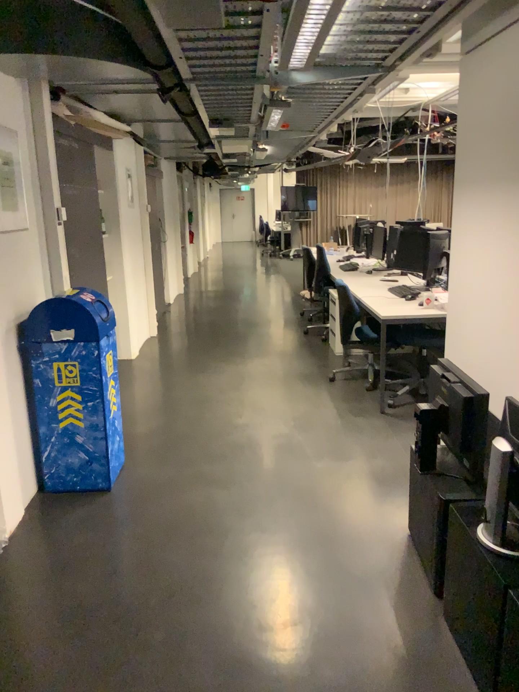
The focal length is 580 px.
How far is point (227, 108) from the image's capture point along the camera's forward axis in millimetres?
3582

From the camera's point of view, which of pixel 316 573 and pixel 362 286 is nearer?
pixel 316 573

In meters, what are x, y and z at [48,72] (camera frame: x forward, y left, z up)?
(2.82, 1.02, 1.30)

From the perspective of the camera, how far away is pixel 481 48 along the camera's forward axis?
6.77 feet

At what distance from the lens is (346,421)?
409 cm

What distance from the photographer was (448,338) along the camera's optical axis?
7.86 ft

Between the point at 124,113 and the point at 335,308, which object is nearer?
the point at 124,113

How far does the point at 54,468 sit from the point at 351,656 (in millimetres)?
1880

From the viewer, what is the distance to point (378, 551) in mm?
2566

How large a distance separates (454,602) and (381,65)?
230cm

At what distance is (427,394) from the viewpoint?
2.46 meters

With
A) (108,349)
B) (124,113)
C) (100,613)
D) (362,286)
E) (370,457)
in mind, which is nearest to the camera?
(100,613)

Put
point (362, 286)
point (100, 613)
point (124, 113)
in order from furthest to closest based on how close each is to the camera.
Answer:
point (362, 286), point (124, 113), point (100, 613)

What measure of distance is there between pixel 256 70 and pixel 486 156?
1144 mm

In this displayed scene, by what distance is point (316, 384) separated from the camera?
16.1 ft

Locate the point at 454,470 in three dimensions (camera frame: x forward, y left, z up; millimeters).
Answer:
(2275, -772, -520)

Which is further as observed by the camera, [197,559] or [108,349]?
[108,349]

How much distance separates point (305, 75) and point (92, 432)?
2.15 m

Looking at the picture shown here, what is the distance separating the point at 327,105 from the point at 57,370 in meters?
2.45

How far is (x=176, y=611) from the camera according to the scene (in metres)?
2.22

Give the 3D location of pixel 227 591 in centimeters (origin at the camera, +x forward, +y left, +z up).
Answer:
(232, 13, -102)

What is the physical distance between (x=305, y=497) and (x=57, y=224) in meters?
2.04

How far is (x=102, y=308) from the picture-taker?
331cm
